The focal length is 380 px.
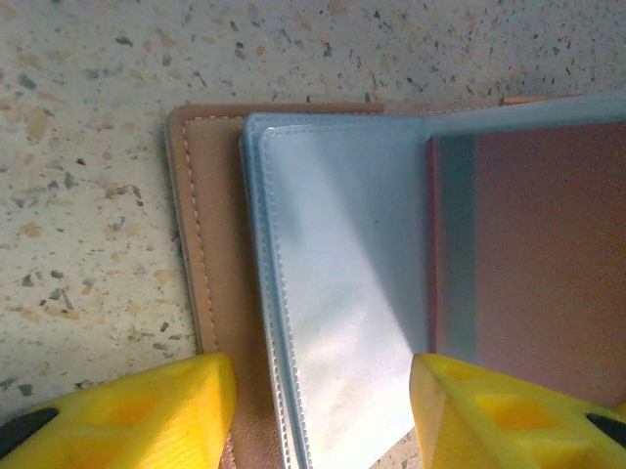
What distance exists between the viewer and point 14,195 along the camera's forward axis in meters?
0.069

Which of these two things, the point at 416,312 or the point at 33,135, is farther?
the point at 416,312

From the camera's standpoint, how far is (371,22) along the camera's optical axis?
0.105 m

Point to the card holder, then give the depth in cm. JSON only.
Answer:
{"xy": [210, 225], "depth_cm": 8.3}

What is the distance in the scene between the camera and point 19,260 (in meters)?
0.071

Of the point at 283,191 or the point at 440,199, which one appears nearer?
the point at 283,191

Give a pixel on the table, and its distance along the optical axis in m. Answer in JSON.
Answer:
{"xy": [88, 147], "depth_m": 0.075}

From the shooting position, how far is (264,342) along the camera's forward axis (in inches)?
3.62

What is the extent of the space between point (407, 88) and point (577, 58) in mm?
100

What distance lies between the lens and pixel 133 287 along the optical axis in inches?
3.21

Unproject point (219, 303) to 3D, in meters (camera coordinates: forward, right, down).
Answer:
(0.086, -0.021, 0.016)

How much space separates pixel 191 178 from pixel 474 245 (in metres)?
0.075

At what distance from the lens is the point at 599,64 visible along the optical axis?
6.65 inches

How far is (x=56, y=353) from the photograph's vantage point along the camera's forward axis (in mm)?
76

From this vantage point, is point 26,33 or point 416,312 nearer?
point 26,33

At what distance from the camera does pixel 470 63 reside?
12.7 cm

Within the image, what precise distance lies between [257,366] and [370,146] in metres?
0.061

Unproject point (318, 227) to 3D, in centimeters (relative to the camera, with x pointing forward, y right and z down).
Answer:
(9.0, 0.1, -0.2)
